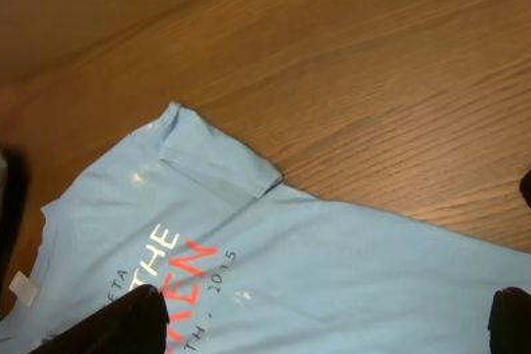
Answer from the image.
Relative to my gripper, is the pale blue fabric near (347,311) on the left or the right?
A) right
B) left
A
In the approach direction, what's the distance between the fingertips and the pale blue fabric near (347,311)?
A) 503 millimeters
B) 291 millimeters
B
